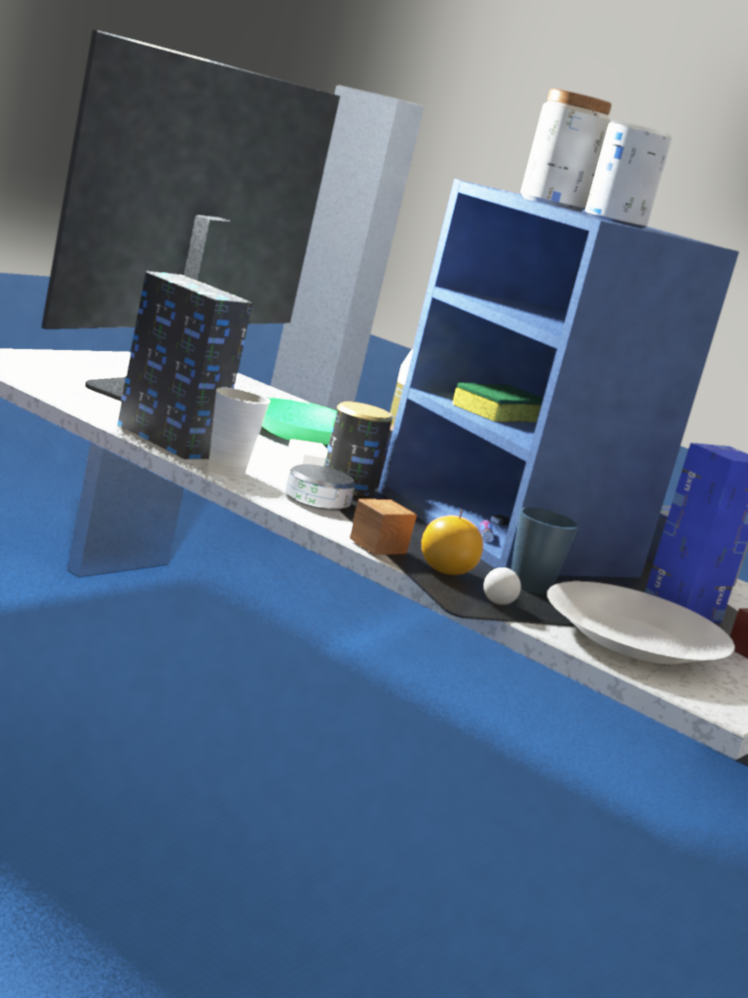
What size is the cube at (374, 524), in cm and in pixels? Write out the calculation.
Real span ≈ 6.9 cm
Edge pixels: (354, 520), (411, 534)
Span in the image = sqrt((411 - 354)^2 + (534 - 520)^2) = 59 px
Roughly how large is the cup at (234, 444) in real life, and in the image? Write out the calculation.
Real span ≈ 11.6 cm
Edge pixels: (229, 475), (243, 390)
Span in the image = sqrt((243 - 229)^2 + (475 - 390)^2) = 86 px
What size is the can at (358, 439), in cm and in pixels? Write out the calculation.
Real span ≈ 9.8 cm
Edge pixels: (349, 475), (367, 404)
Span in the image = sqrt((367 - 349)^2 + (475 - 404)^2) = 73 px
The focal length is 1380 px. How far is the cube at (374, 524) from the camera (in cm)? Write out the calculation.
Distance = focal length * real span / span in the image = 1380 * 6.9 / 59 = 161.4 cm
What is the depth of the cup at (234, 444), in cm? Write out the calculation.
Distance = focal length * real span / span in the image = 1380 * 11.6 / 86 = 186.1 cm
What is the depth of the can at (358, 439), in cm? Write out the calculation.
Distance = focal length * real span / span in the image = 1380 * 9.8 / 73 = 185.3 cm
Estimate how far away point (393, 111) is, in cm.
337.1
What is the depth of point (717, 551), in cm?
158.5
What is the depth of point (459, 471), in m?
1.89
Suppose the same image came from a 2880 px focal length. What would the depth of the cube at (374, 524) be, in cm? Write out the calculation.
Distance = focal length * real span / span in the image = 2880 * 6.9 / 59 = 336.8 cm
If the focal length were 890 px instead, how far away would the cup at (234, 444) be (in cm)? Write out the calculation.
Distance = focal length * real span / span in the image = 890 * 11.6 / 86 = 120.0 cm
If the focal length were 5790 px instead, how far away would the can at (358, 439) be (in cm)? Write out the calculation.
Distance = focal length * real span / span in the image = 5790 * 9.8 / 73 = 777.3 cm
